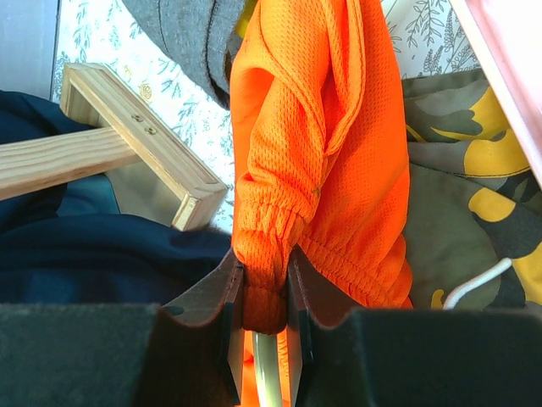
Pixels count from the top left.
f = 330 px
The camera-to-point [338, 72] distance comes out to 122 millimetres.
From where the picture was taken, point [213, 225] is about 411 millimetres away.
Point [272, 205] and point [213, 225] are 306 millimetres apart.
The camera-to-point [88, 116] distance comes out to 425 millimetres.
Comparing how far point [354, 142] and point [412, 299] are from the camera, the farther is point [412, 299].
